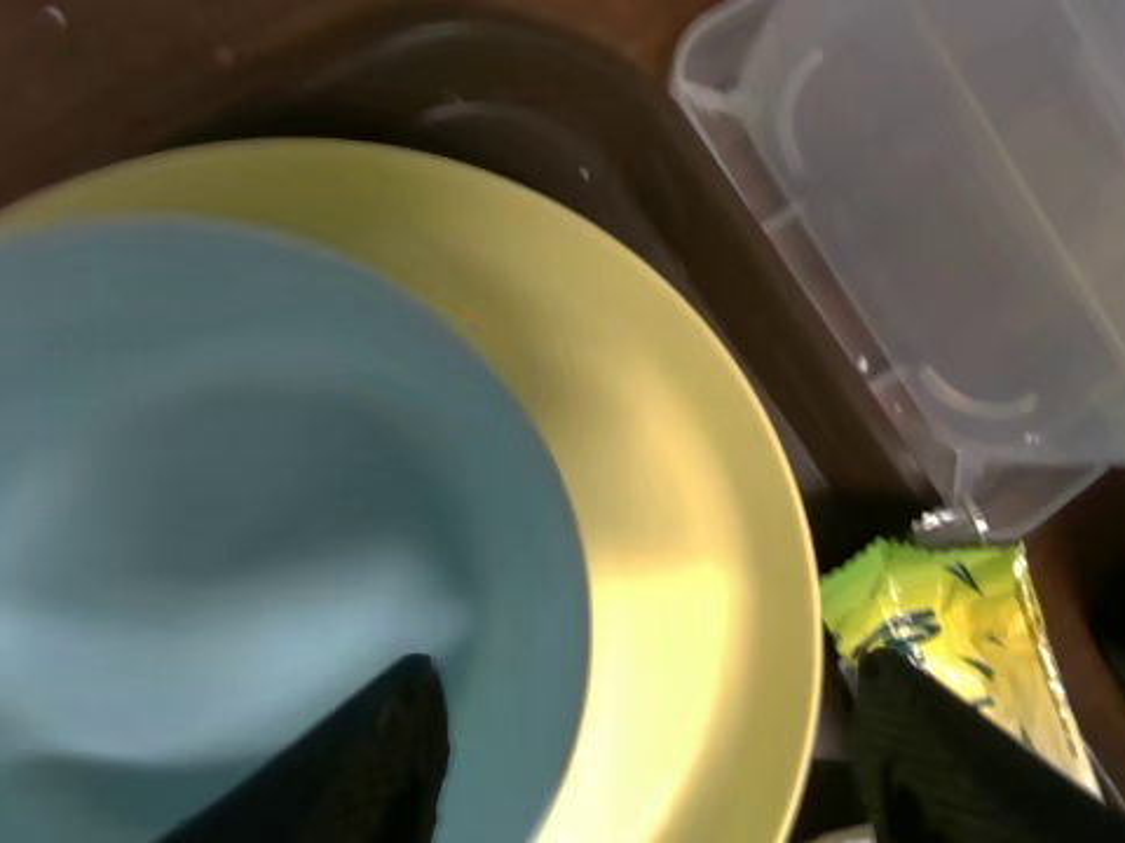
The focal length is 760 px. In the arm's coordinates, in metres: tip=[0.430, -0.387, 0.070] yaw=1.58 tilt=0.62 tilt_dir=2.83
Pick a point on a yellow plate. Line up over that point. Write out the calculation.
Yellow plate: at (683, 584)
Where the gripper would land: (569, 628)
Gap right in the image ≈ 0.023 m
Gap up in the image ≈ 0.009 m
Image right, in the arm's axes = (cos(yaw), sin(yaw)) = (cos(1.58), sin(1.58)) = (-0.009, 1.000)
Image up, in the arm's axes = (-sin(yaw), cos(yaw)) = (-1.000, -0.009)
Move = gap right * image right + gap up * image up = 0.023 * (-0.009, 1.000) + 0.009 * (-1.000, -0.009) = (-0.009, 0.023) m
Goal = tip + move = (0.430, -0.387) + (-0.009, 0.023) = (0.421, -0.364) m
Length of the move = sqrt((-0.009)^2 + 0.023^2) = 0.025 m
Already lined up (within 0.02 m)? 0.025 >= 0.02, so no
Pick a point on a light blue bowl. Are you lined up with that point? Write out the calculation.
Light blue bowl: at (193, 516)
Where the gripper would land: (569, 628)
Gap right in the image ≈ -0.072 m
Gap up in the image ≈ 0.022 m
Image right, in the arm's axes = (cos(yaw), sin(yaw)) = (cos(1.58), sin(1.58)) = (-0.009, 1.000)
Image up, in the arm's axes = (-sin(yaw), cos(yaw)) = (-1.000, -0.009)
Move = gap right * image right + gap up * image up = -0.072 * (-0.009, 1.000) + 0.022 * (-1.000, -0.009) = (-0.021, -0.072) m
Goal = tip + move = (0.430, -0.387) + (-0.021, -0.072) = (0.409, -0.459) m
Length of the move = sqrt((-0.021)^2 + (-0.072)^2) = 0.075 m
Lined up (within 0.02 m)? 0.075 >= 0.02, so no
